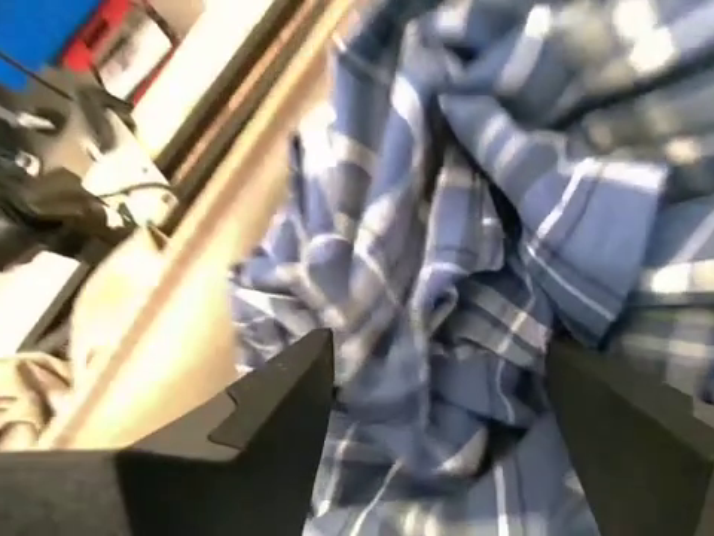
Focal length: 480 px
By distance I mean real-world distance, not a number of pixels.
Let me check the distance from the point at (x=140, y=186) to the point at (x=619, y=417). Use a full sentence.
The real-world distance between the point at (x=140, y=186) and the point at (x=619, y=417) is approximately 51.2 cm.
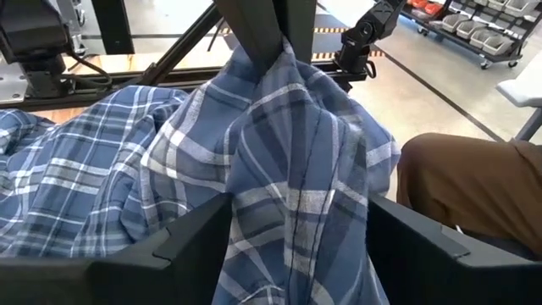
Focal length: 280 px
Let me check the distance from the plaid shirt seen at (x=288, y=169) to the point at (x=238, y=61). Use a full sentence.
The real-world distance between the plaid shirt seen at (x=288, y=169) and the point at (x=238, y=61) is approximately 5.5 cm.
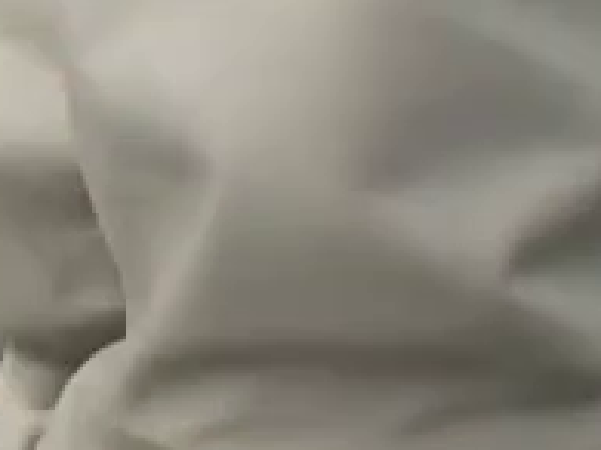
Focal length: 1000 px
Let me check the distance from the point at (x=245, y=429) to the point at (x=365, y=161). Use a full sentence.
The real-world distance between the point at (x=245, y=429) and the point at (x=365, y=161) is approximately 2.2 cm.
